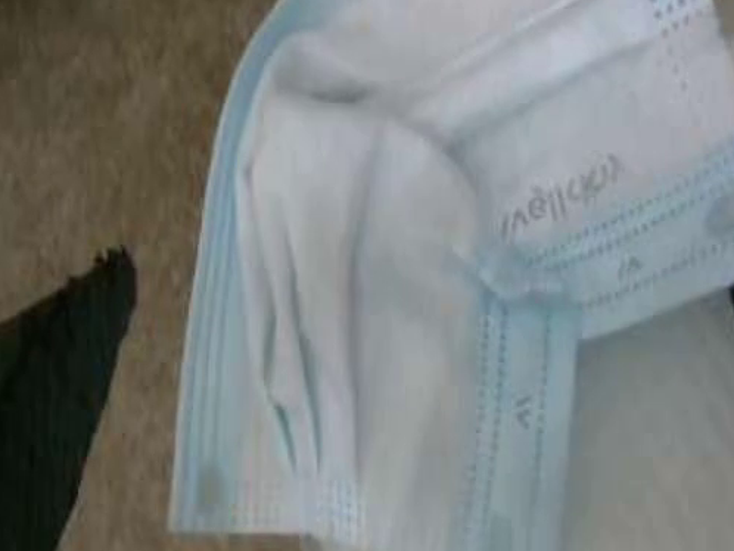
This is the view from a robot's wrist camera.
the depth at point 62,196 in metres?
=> 0.224 m
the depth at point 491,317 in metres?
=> 0.134 m
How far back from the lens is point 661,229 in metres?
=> 0.122 m
